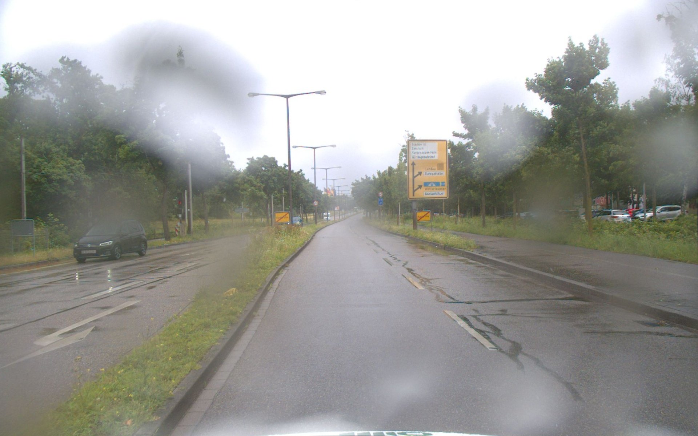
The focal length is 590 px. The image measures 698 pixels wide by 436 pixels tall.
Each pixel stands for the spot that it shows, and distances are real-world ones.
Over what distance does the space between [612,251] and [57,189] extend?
2101 inches

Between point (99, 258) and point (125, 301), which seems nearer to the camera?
point (125, 301)

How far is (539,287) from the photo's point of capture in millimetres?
12253

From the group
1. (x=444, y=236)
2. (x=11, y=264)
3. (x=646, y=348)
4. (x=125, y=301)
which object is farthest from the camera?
(x=444, y=236)

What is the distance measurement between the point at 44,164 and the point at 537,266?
53497mm

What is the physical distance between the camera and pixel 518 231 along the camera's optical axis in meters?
31.6

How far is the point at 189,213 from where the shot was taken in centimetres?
5008

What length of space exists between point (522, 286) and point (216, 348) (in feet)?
25.6

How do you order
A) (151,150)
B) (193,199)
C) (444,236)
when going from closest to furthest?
(444,236) < (151,150) < (193,199)

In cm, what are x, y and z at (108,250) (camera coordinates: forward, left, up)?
(2531, 1060, -147)

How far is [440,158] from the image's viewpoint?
1722 inches

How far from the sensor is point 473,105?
1775 inches

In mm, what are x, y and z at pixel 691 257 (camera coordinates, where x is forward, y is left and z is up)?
(15261, -8749, -1078)

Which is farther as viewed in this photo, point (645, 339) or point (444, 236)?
point (444, 236)

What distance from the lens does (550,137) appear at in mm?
25287

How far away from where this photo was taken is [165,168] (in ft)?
136

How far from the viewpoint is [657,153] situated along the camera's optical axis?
3235cm

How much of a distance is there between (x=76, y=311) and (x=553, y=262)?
464 inches

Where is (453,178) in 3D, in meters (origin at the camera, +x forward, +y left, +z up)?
(45.42, -7.62, 2.63)

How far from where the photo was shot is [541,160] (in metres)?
24.3

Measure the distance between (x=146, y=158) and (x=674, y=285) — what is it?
36493mm

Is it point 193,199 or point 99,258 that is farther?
point 193,199

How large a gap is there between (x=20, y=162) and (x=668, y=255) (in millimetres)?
57377
